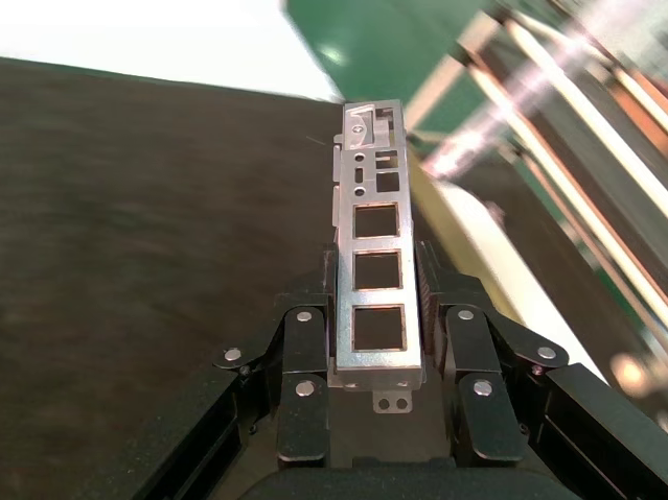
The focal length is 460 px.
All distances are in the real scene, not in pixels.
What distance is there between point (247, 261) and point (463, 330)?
0.656 ft

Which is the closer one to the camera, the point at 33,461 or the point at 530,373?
the point at 530,373

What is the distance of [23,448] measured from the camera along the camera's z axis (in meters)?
0.187

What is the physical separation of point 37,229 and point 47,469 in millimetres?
114

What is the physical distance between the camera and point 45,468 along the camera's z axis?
187mm

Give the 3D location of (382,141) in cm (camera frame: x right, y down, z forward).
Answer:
(1.9, -4.4, 18.2)

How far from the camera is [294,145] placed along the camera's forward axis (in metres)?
0.368

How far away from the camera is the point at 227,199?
30.5 centimetres

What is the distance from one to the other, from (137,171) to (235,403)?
0.714 feet

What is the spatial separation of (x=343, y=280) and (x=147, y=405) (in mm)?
134

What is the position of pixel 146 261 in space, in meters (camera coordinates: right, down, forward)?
(-0.103, 0.006, 0.255)

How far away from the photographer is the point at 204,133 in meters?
0.323

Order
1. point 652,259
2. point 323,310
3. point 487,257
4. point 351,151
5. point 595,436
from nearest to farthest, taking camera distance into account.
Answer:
point 595,436
point 323,310
point 351,151
point 487,257
point 652,259

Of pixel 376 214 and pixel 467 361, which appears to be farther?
pixel 376 214

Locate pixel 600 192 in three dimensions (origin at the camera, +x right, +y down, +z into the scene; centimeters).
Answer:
(51.0, -11.0, 84.9)

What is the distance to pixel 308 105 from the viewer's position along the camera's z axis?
405 millimetres

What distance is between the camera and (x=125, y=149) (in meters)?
0.281

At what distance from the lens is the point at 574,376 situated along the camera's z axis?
9.6cm

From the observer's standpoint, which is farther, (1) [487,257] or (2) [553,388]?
(1) [487,257]

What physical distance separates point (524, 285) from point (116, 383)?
16.94 inches

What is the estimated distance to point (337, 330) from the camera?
0.455ft

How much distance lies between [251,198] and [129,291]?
4.21 inches

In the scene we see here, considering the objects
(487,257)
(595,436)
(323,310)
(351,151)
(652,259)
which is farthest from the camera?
(652,259)
